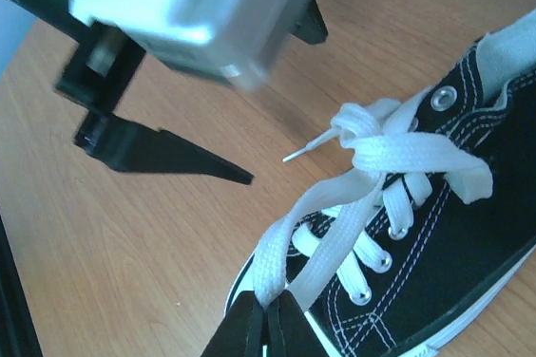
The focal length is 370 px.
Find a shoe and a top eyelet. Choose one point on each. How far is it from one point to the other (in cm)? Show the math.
Shoe: at (394, 252), depth ~ 15.9 cm
Top eyelet: at (445, 96), depth ~ 14.1 cm
Gap in the image plane ~ 6.4 cm
Depth gap = 15.9 - 14.1 = 1.8 cm
Distance = sqrt(gap in the image plane**2 + depth gap**2) = sqrt(6.4**2 + 1.8**2) = 6.6 cm
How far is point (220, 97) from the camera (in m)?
0.29
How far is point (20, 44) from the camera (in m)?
0.55
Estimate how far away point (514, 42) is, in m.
0.14
